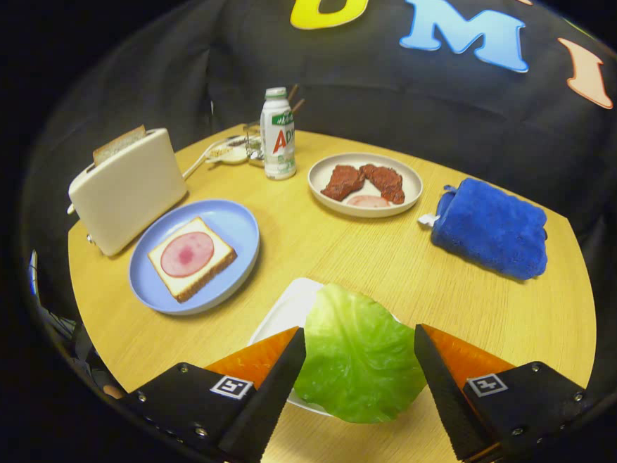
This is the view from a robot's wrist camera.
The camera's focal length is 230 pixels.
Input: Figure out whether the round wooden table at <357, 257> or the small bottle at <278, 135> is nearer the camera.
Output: the round wooden table
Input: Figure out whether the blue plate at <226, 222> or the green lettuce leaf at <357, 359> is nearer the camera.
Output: the green lettuce leaf
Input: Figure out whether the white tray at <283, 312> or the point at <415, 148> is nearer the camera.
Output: the white tray at <283, 312>
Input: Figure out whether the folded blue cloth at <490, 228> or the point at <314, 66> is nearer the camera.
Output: the folded blue cloth at <490, 228>
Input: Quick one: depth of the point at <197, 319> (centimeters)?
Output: 21.6 cm
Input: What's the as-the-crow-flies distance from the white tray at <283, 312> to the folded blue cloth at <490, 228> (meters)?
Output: 0.281 m
